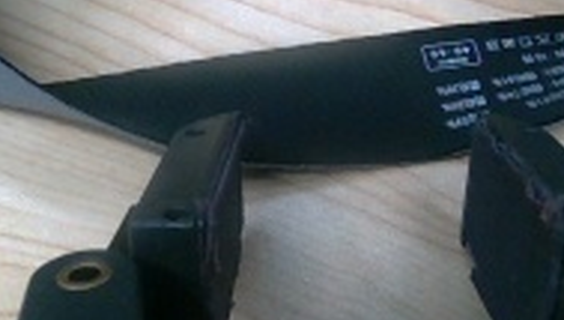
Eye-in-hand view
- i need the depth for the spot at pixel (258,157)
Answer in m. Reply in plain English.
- From the viewpoint of this photo, the spot at pixel (258,157) is 0.116m away.
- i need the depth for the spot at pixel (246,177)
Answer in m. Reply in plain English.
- From the viewpoint of this photo, the spot at pixel (246,177) is 0.118m away.
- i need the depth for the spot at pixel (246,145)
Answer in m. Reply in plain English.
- From the viewpoint of this photo, the spot at pixel (246,145) is 0.117m away.
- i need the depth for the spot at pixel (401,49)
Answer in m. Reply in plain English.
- From the viewpoint of this photo, the spot at pixel (401,49) is 0.127m away.
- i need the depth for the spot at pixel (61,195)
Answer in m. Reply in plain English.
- From the viewpoint of this photo, the spot at pixel (61,195) is 0.119m away.
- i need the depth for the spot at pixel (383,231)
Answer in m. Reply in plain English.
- From the viewpoint of this photo, the spot at pixel (383,231) is 0.112m away.
